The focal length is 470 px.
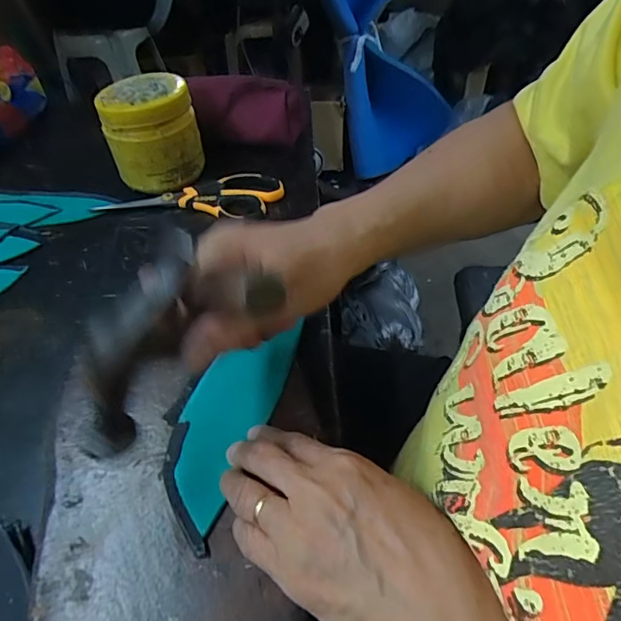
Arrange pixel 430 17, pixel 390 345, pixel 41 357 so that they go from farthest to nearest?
pixel 430 17 > pixel 390 345 > pixel 41 357

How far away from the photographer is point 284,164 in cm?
55.0

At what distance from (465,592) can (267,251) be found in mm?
179

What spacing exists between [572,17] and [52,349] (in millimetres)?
1554

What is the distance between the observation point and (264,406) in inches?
12.62

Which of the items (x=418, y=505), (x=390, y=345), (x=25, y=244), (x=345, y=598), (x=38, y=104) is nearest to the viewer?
(x=345, y=598)

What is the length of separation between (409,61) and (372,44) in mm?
205

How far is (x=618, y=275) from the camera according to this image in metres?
0.17

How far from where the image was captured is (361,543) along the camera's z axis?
204 millimetres

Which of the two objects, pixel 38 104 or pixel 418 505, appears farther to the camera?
pixel 38 104

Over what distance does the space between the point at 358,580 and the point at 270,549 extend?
1.76 inches

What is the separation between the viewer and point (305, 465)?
0.785 ft

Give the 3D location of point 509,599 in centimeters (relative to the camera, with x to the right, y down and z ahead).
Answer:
(7.4, 10.7, 17.5)

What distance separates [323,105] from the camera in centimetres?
158.9

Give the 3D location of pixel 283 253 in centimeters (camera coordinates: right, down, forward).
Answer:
(-1.4, -3.1, 25.4)

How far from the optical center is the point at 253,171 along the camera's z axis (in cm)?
53.5

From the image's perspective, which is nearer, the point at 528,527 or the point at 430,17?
the point at 528,527

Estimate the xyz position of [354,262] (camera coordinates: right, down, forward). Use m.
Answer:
(0.026, -0.028, 0.278)

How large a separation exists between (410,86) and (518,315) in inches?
66.58

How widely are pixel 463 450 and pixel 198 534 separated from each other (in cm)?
15.3

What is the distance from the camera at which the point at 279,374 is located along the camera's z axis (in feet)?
1.09

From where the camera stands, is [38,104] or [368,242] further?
[38,104]

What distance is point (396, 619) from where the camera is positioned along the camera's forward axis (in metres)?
0.19
